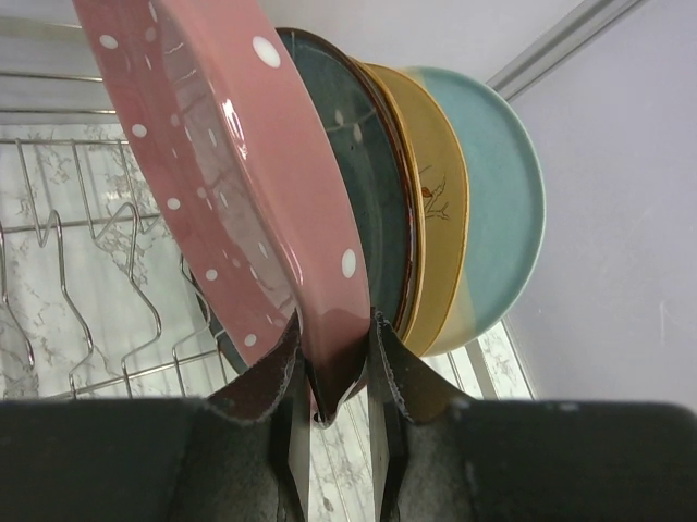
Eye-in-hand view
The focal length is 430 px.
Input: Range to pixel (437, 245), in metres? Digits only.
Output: 0.223
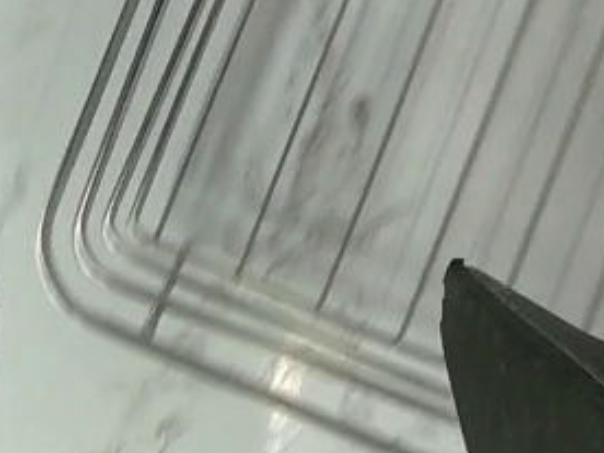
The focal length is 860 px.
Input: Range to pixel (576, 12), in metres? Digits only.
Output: 0.328
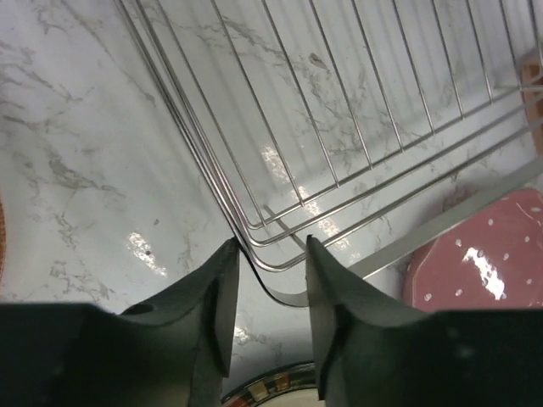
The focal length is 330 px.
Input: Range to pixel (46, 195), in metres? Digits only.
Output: 0.210
